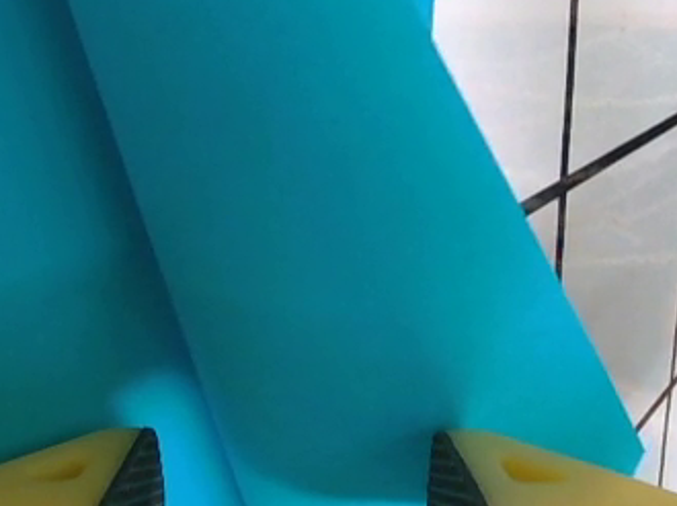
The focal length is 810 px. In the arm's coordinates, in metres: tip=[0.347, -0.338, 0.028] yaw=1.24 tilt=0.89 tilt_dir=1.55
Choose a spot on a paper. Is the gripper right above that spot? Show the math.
Paper: pixel (288, 146)
Where the gripper would land: (295, 465)
Gap right in the picture ≈ -0.005 m
Gap up in the picture ≈ 0.039 m
Picture right, in the arm's axes = (cos(yaw), sin(yaw)) = (cos(1.24), sin(1.24)) = (0.325, 0.946)
Picture up, in the arm's axes = (-sin(yaw), cos(yaw)) = (-0.946, 0.325)
Move = gap right × picture right + gap up × picture up = -0.005 × (0.325, 0.946) + 0.039 × (-0.946, 0.325) = (-0.039, 0.008) m
Target = tip + move = (0.347, -0.338) + (-0.039, 0.008) = (0.308, -0.330) m
Distance to move = √((-0.039)² + 0.008²) = 0.040 m
Lined up (within 0.02 m)? 0.040 ≥ 0.02, so no
